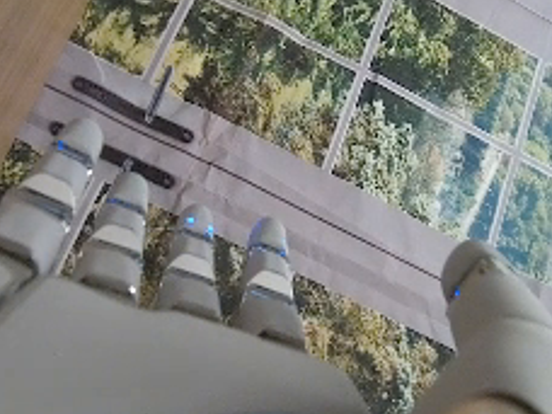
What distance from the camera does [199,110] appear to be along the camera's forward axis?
53.4 cm

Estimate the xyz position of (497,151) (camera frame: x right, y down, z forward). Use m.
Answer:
(0.248, -0.059, 0.601)

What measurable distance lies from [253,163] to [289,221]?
64 mm

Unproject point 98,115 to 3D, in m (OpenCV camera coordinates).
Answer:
(-0.171, -0.082, 0.515)

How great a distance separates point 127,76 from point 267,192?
175 mm

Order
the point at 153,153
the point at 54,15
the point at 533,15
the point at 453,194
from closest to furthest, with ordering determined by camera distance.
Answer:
the point at 54,15 → the point at 153,153 → the point at 453,194 → the point at 533,15

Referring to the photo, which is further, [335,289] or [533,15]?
[533,15]

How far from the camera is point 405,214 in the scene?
564 mm

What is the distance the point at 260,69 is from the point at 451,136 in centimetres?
22.2

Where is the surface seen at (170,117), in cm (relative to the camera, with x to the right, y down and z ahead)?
(-10.3, -8.2, 52.7)

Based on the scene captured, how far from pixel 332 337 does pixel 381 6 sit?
1.117ft

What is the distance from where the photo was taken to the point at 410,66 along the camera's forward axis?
0.594m

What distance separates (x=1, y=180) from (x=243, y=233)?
0.737ft

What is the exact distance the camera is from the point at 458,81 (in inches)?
23.76

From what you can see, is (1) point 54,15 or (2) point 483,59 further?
(2) point 483,59

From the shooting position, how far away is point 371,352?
535mm

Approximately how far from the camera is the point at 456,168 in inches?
23.10

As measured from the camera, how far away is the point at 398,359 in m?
0.540

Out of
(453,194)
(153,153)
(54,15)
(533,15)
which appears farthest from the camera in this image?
(533,15)

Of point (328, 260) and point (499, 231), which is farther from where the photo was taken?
point (499, 231)

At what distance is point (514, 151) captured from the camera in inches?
23.81

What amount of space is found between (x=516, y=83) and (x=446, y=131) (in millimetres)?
110

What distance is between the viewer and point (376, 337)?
53.8cm
